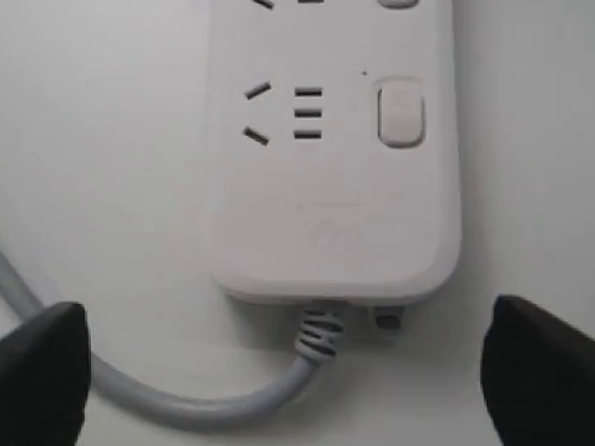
what depth is the power strip located at x=332, y=82 at
A. 6.2 inches
B. 1.5 inches
C. 2.4 inches
D. 3.9 inches
Answer:
A.
Find the distance between the spot at x=80, y=370 and the camera.
A. 1.0 inches
B. 2.8 inches
C. 4.5 inches
D. 1.7 inches
Answer:
C.
Please determine how far apart the spot at x=411, y=202 and the power strip located at x=332, y=82 are.
A. 0.4 inches
B. 1.0 inches
C. 0.6 inches
D. 1.5 inches
Answer:
D.
Range to the spot at x=515, y=25?
A. 2.6 inches
B. 4.5 inches
C. 7.9 inches
D. 1.5 inches
Answer:
C.
What is the distance between the spot at x=218, y=229 and the spot at x=515, y=25, measured point to point?
A. 1.3 inches
B. 4.8 inches
C. 2.0 inches
D. 3.1 inches
Answer:
B.
Camera-to-spot at x=411, y=202 range?
A. 2.0 inches
B. 3.5 inches
C. 6.0 inches
D. 10.2 inches
Answer:
C.
Report the depth value at the spot at x=347, y=138.
A. 13.0 inches
B. 6.1 inches
C. 27.8 inches
Answer:
B.
